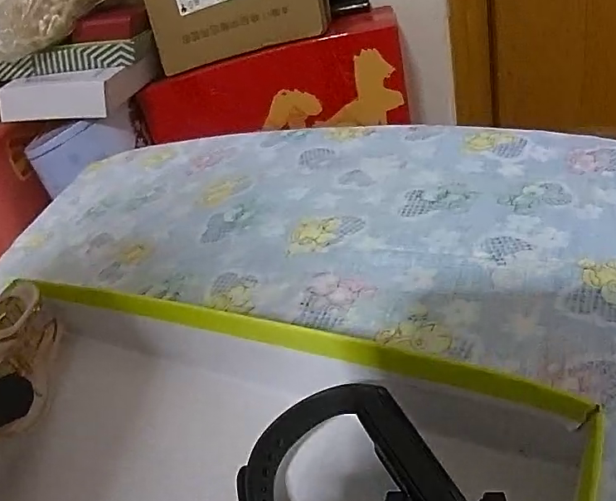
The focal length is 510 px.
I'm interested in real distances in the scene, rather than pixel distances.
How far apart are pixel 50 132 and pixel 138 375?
0.628m

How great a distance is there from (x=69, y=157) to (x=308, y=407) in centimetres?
69.6

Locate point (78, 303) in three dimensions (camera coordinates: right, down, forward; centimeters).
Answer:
(-10.7, 1.8, 22.0)

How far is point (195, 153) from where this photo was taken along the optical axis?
0.376 meters

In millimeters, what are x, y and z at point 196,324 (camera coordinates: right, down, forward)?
(-40, 25, 179)

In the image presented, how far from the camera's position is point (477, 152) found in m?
0.273

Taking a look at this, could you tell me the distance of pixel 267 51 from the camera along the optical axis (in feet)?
2.302

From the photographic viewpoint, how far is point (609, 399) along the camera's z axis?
0.445ft

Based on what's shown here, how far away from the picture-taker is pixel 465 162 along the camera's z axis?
0.267 m

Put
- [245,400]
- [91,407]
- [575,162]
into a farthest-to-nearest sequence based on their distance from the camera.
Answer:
1. [575,162]
2. [91,407]
3. [245,400]

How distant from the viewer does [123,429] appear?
0.182m

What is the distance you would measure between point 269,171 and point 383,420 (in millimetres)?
214

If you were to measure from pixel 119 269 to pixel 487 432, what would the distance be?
223 millimetres

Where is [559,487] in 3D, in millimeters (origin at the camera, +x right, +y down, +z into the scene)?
(68, 64, 116)

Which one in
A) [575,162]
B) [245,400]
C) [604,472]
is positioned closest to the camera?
[604,472]

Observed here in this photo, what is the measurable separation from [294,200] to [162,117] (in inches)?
22.04

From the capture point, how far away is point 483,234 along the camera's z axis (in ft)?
0.705

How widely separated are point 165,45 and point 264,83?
0.546 ft

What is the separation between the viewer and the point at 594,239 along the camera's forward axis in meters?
0.196

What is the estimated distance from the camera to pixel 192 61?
2.372 ft

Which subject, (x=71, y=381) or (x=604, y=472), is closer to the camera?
(x=604, y=472)

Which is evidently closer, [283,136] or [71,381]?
[71,381]

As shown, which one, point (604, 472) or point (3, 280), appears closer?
point (604, 472)
